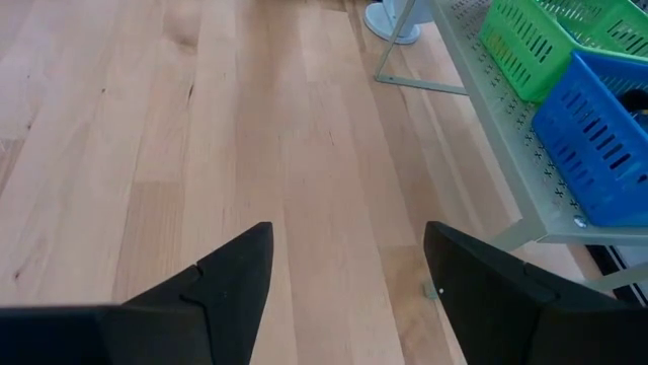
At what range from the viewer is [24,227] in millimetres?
263

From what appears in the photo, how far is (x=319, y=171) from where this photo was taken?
37.0 cm

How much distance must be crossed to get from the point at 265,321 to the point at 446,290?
0.708ft

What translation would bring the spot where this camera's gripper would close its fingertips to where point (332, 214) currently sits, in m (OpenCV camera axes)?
(0.000, 0.017, 0.235)

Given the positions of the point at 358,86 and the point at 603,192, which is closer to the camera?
the point at 603,192

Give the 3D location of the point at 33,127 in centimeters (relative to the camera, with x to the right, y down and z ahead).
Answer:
(-27.5, -5.0, 31.0)

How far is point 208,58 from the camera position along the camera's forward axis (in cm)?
42.1

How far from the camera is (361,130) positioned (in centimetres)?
42.3

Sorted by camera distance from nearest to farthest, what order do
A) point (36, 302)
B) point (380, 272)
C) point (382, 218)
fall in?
point (36, 302) < point (380, 272) < point (382, 218)

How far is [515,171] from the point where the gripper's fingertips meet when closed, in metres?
0.17

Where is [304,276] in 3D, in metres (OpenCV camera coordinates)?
(-0.017, 0.088, 0.302)

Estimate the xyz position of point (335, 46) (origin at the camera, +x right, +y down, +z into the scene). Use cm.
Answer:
(2.0, -20.7, 50.6)

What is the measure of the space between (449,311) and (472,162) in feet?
1.30

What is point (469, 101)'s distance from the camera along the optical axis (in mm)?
519

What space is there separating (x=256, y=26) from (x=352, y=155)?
0.25m

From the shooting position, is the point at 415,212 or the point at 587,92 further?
the point at 415,212

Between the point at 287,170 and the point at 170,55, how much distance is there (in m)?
0.21

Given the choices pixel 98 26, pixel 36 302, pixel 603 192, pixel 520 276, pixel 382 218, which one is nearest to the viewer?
pixel 520 276

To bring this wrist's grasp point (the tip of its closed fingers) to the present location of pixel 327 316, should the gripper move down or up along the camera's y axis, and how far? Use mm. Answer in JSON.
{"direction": "down", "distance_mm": 101}

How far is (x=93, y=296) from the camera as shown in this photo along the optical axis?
9.83 inches

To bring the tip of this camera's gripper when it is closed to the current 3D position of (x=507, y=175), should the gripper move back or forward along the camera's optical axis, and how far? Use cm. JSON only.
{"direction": "forward", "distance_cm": 12.2}

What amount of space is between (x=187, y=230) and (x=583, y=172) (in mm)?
308

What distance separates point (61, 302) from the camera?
0.796 feet

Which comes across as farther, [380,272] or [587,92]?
[380,272]

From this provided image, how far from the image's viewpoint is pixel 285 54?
46.4cm

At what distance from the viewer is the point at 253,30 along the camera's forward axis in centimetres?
47.4

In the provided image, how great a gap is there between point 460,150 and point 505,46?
0.19 meters
